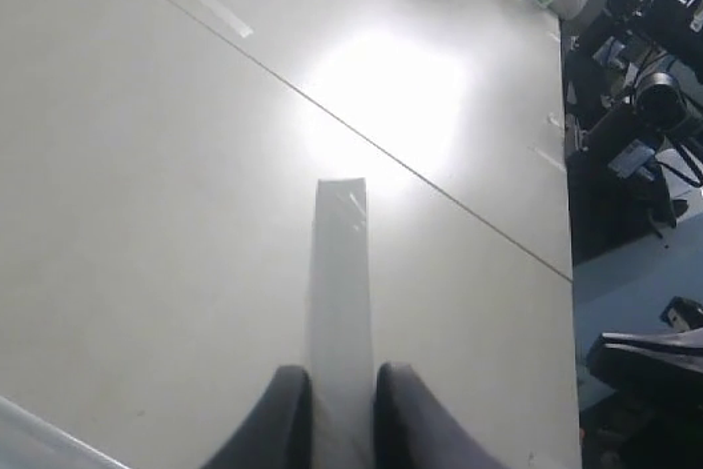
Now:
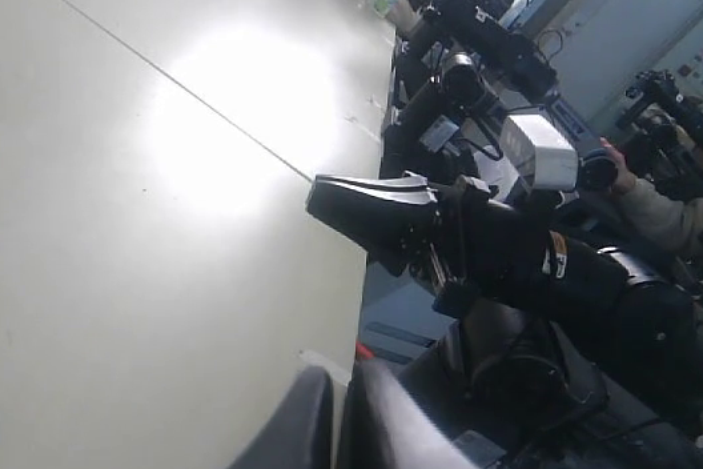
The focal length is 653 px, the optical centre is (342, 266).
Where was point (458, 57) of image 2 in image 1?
[657, 77]
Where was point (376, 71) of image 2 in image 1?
[546, 81]
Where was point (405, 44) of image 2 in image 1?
[574, 40]
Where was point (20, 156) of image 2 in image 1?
[258, 269]
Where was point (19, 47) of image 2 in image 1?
[237, 138]
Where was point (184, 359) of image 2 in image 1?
out of view
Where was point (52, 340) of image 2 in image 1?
out of view
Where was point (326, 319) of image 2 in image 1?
[548, 413]
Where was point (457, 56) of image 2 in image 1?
[656, 75]
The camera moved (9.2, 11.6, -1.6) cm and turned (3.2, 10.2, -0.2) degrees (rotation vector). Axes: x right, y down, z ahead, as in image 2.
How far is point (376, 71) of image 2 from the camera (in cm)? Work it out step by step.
Match in image 1: (546, 81)
Lens distortion: small
Without the rotation = (546, 81) rotated by (-3.2, -10.2, 0.2) degrees = (423, 127)
Disparity in y = 127 - 71 = 56 px
Pixels from centre = 127 - 266 = -139 px
Depth = (focal length * move down - pixels from centre * move ahead) / disparity = (653 * 11.6 - (-139) * (-1.6)) / 56 = (7574.8 - 222.4) / 56 = 7352.4 / 56 = 131.3 cm
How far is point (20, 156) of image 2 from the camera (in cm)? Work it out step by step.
Match in image 1: (258, 269)
Lens distortion: small
Without the rotation = (258, 269) rotated by (-3.2, -10.2, 0.2) degrees = (135, 306)
Disparity in y = 306 - 156 = 150 px
Pixels from centre = 306 - 266 = 40 px
Depth = (focal length * move down - pixels from centre * move ahead) / disparity = (653 * 11.6 - 40 * (-1.6)) / 150 = (7574.8 - (-64)) / 150 = 7638.8 / 150 = 50.9 cm
